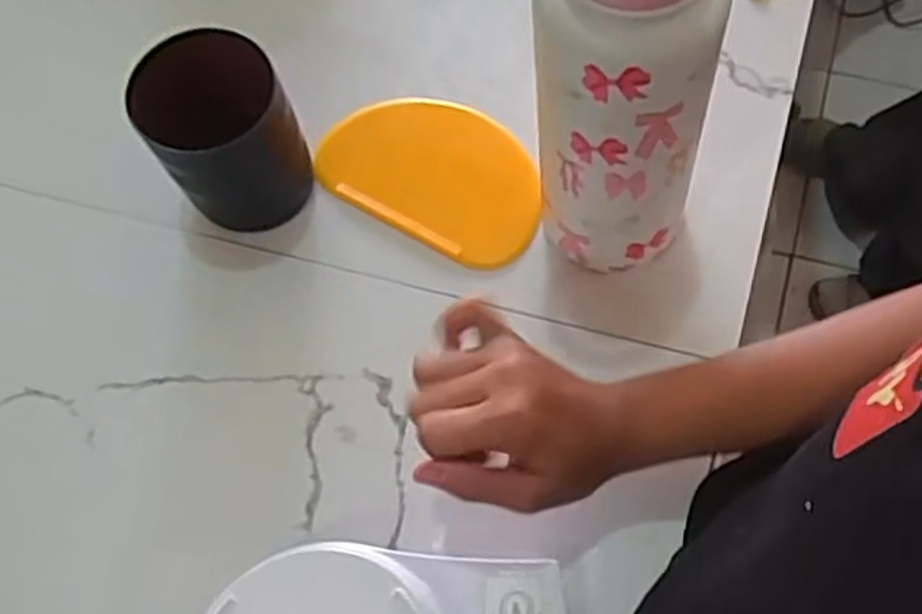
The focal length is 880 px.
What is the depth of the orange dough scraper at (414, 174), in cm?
57.4
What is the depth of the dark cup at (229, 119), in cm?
52.1
